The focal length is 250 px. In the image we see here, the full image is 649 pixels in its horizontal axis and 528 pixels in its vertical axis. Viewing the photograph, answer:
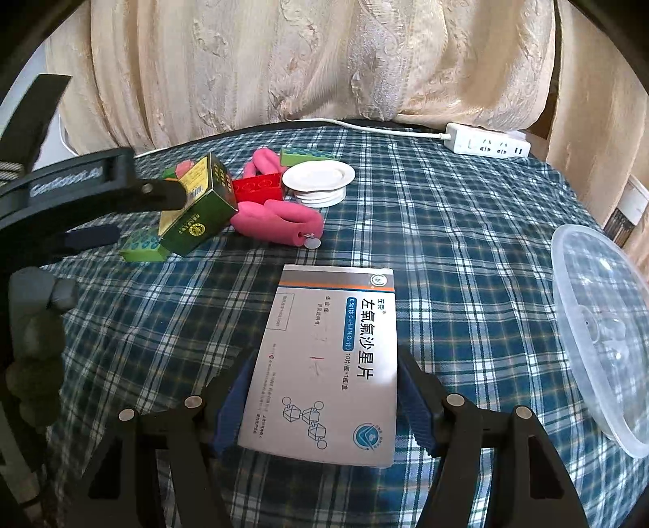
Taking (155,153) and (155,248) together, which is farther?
(155,153)

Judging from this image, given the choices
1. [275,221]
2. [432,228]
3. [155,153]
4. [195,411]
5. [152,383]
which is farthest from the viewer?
[155,153]

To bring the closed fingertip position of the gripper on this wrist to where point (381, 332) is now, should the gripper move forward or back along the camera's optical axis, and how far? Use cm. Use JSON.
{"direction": "back", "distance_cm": 1.9}

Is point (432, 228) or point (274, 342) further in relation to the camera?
point (432, 228)

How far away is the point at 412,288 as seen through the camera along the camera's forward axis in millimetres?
153

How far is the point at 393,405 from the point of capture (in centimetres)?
9.0

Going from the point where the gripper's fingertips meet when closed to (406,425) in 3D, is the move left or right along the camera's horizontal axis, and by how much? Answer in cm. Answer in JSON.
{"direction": "right", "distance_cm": 3.8}

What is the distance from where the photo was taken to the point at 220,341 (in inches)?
5.36

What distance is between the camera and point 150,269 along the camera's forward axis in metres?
0.178

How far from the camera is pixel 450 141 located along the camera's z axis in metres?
0.302

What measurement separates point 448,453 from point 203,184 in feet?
0.653

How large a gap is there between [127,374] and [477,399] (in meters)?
0.213

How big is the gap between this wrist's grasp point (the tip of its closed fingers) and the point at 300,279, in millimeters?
43

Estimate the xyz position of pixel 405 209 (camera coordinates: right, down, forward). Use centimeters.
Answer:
(7.0, -6.7, 20.6)

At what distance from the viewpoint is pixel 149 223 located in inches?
8.95

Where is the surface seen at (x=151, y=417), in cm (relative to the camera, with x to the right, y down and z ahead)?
(-6.0, 4.5, 6.2)

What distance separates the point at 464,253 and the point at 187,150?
50.4 cm

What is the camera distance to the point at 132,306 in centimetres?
15.3

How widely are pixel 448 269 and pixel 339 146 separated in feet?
0.822

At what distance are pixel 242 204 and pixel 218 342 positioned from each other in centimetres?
10.5

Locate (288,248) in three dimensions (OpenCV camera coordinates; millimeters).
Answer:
(-28, -27, 182)

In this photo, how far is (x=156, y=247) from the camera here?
17.4cm

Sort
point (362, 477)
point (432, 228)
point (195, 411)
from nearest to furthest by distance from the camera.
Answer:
1. point (195, 411)
2. point (362, 477)
3. point (432, 228)

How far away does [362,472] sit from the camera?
0.295ft

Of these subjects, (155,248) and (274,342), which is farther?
(155,248)

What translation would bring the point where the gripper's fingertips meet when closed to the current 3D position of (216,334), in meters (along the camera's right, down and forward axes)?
(-0.067, -0.007, 0.010)

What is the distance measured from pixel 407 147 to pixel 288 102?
0.802ft
